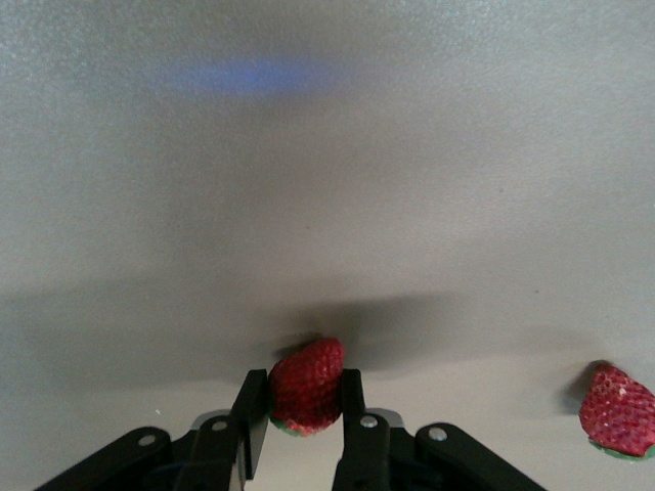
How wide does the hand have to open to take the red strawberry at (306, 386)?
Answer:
27 millimeters
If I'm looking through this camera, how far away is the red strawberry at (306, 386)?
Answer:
142 millimeters
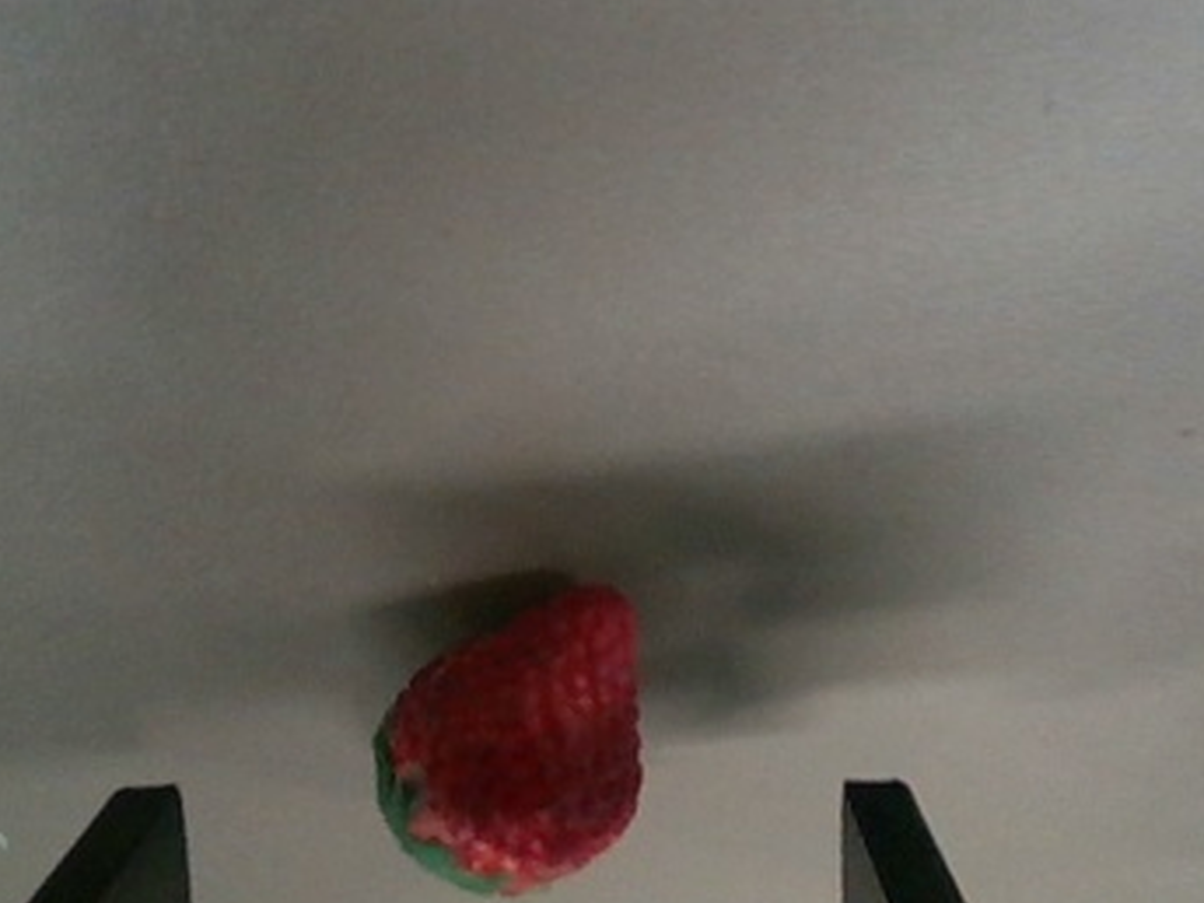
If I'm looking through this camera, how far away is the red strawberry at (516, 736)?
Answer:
155 millimeters
